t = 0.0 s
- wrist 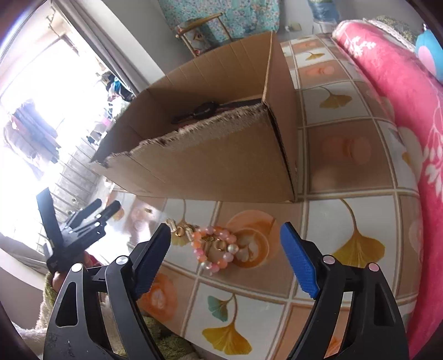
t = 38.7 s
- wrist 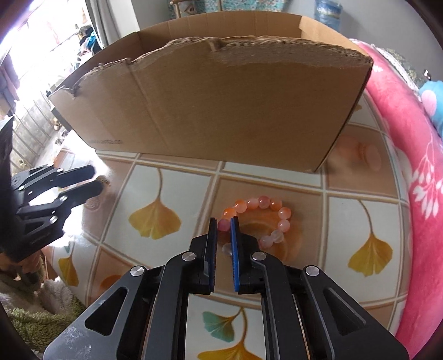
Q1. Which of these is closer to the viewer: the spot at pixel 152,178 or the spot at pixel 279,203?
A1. spot at pixel 279,203

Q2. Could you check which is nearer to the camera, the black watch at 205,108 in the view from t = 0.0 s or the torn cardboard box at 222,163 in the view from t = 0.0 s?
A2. torn cardboard box

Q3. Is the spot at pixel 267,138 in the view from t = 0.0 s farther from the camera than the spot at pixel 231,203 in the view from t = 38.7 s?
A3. no

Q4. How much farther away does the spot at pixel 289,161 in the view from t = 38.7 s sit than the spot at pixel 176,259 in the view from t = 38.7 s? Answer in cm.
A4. 6.3

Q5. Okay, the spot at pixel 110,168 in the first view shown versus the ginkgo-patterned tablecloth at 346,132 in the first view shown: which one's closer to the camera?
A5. ginkgo-patterned tablecloth at 346,132 in the first view shown

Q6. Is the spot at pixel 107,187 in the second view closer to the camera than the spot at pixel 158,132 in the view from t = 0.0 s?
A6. yes

